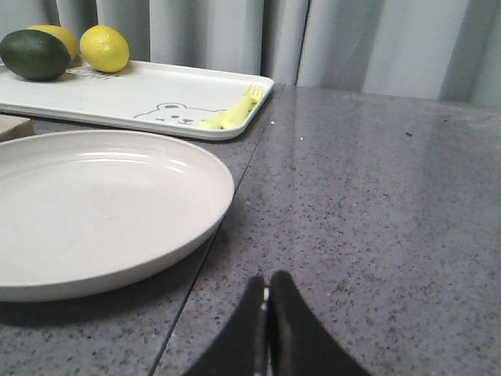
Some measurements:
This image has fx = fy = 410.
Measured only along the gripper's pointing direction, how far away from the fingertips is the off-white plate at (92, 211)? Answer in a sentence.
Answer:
It's 16.3 centimeters.
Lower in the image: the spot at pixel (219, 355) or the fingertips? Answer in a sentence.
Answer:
In the image, the spot at pixel (219, 355) appears lower than the fingertips.
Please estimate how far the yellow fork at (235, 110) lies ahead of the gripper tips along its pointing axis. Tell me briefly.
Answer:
Close to 37.8 centimeters.
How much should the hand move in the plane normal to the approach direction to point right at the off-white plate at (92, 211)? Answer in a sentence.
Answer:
The in-plane displacement from the gripper axis to the off-white plate at (92, 211) amounts to 12.3 centimeters left and 4.2 centimeters down.
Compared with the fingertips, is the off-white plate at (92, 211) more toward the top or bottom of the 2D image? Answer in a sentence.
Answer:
The off-white plate at (92, 211) is closer to the top edge than the fingertips.
